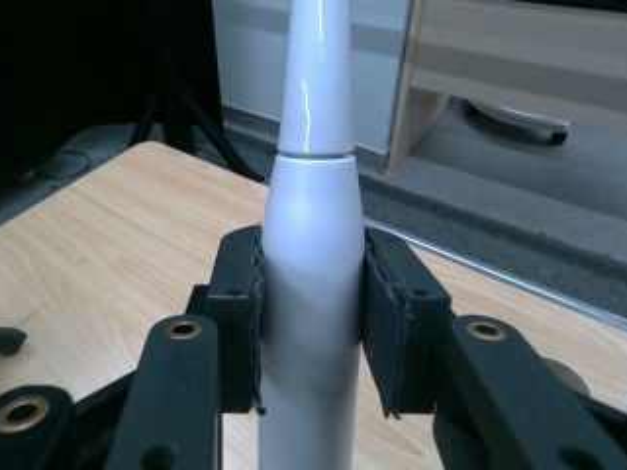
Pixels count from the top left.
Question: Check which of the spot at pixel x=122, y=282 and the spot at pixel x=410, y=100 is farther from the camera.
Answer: the spot at pixel x=410, y=100

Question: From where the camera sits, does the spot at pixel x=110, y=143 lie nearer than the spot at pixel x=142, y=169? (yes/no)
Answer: no

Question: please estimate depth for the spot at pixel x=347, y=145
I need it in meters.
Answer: 0.09 m

